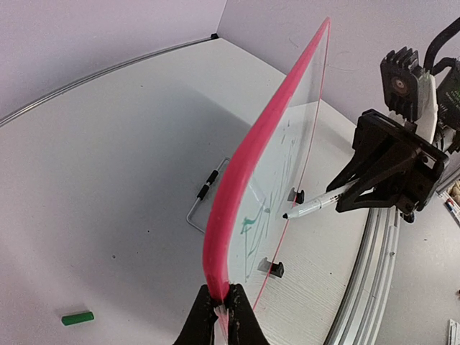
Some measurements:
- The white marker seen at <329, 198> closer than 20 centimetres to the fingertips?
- yes
